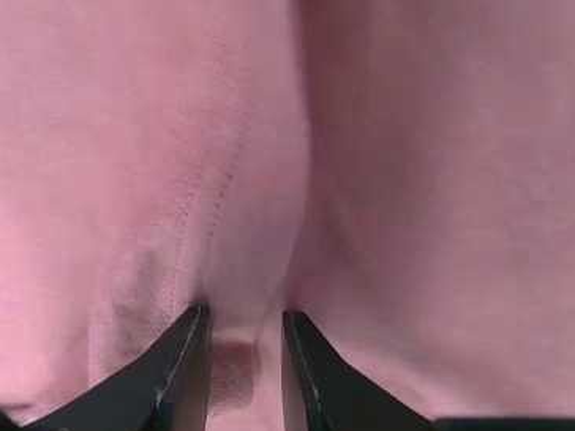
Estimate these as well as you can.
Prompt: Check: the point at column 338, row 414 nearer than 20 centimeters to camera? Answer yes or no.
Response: Yes.

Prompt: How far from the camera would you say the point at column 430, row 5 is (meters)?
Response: Roughly 0.114 meters.

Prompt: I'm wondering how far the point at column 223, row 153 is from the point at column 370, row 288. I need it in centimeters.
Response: Roughly 4.5 centimeters.

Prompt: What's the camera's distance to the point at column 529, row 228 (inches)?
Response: Roughly 4.9 inches.

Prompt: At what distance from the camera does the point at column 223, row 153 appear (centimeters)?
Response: Roughly 13.5 centimeters.

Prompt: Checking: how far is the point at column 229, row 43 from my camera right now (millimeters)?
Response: Roughly 126 millimeters.

